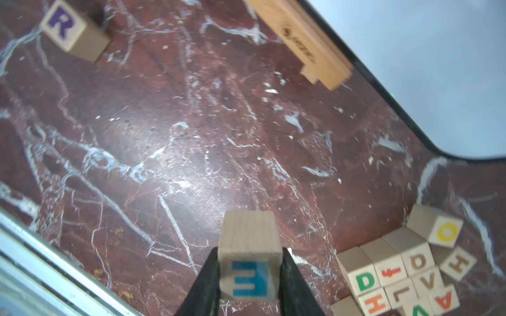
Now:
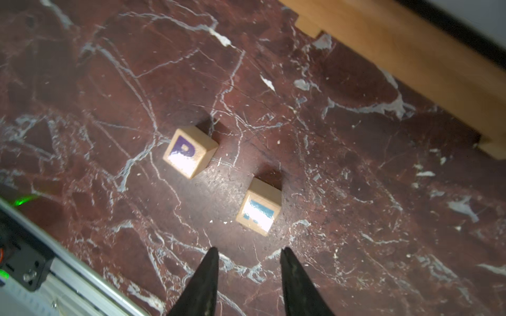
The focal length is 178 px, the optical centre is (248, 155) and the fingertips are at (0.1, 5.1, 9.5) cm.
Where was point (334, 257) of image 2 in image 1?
[205, 158]
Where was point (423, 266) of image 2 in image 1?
[268, 168]
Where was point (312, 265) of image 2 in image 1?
[187, 165]
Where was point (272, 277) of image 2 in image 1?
[152, 177]
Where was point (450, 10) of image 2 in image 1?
out of view
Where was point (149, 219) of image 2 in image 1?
[30, 109]
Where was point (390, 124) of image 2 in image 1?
[250, 47]
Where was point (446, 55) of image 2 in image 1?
out of view
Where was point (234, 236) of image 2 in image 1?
[119, 134]
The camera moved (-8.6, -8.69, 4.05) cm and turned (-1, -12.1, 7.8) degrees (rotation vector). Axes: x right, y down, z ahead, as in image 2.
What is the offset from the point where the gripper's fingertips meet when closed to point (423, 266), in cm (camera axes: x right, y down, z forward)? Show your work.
Same point in image 1: (268, 168)
Lens distortion: small
Corrected for the turn = (268, 168) rotated by (1, 12.1, -7.8) degrees = (309, 160)
Disparity in x = 309 - 423 = -114 px
Pixels from centre = 309 - 248 = 61 px
Depth = (focal length · move right - pixels from centre · move ahead) / disparity = (178 · (-8.6) - 61 · 4.05) / (-114) = (-1530.8 - 247.05) / (-114) = -1777.85 / (-114) = 15.6 cm
Right of the camera ≈ 15.4 cm
Down from the camera ≈ 9.2 cm
Offset = (right, down, depth) - fingertips = (15.4, 9.2, 15.6) - (0.1, 5.1, 9.5) = (15.3, 4.1, 6.1) cm
Is that point where the fingertips would close? no
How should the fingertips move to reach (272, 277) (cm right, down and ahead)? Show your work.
Same point in image 1: (152, 177)
Lens distortion: small
Corrected for the turn = (152, 177) rotated by (1, 12.1, -7.8) degrees = (199, 182)
Disparity in y = 182 - 277 = -95 px
Pixels from centre = 182 - 155 = 27 px
Depth = (focal length · move down - pixels from centre · move ahead) / disparity = (178 · (-8.69) - 27 · 4.05) / (-95) = (-1546.82 - 109.35) / (-95) = -1656.17 / (-95) = 17.4 cm
Right of the camera ≈ 2.3 cm
Down from the camera ≈ 11.2 cm
Offset = (right, down, depth) - fingertips = (2.3, 11.2, 17.4) - (0.1, 5.1, 9.5) = (2.2, 6.1, 7.9) cm
Is that point where the fingertips would close? no
